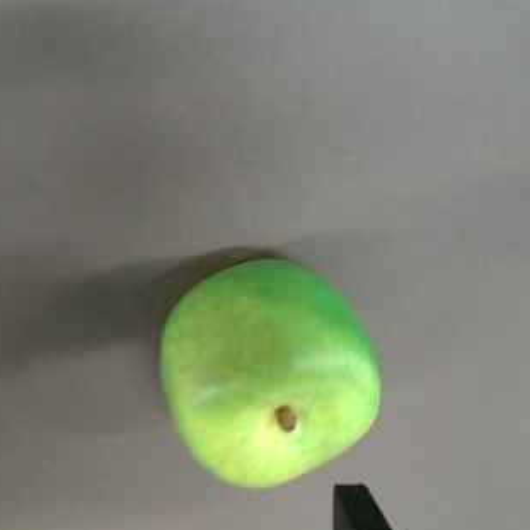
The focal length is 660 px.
Operator: Exceeds 32 mm in width: the green apple at 268,362?
Robot: yes
Operator: Please tell me the depth of the green apple at 268,362 as seen from the camera. Use mm. No need to be exact.
Robot: 217 mm
